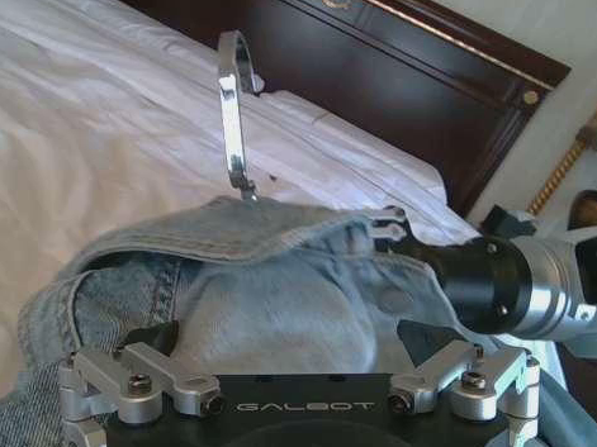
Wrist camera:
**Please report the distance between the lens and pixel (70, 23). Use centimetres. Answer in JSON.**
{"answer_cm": 115.4}

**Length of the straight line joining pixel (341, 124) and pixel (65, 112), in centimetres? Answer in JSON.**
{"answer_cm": 112.0}

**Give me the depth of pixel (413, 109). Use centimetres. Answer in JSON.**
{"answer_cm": 195.1}

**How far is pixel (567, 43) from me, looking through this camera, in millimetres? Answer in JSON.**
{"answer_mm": 1816}

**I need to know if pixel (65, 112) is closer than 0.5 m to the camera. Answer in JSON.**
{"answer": false}

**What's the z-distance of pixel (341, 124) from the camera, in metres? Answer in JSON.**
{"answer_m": 1.727}

